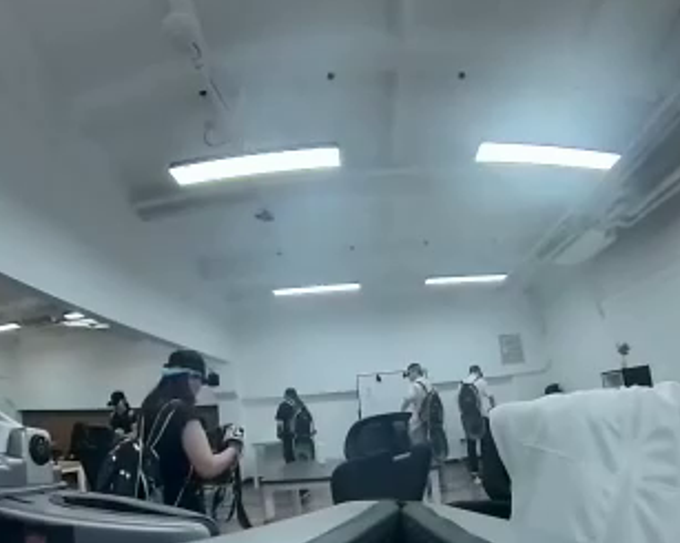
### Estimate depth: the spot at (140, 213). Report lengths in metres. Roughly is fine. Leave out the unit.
3.93

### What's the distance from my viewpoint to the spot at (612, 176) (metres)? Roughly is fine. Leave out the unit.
2.95

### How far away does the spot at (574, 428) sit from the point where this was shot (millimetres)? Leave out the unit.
320

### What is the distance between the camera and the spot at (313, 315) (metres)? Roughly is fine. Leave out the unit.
5.80

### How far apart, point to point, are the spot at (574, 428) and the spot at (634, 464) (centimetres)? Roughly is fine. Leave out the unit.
9

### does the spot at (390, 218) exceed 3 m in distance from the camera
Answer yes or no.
Yes

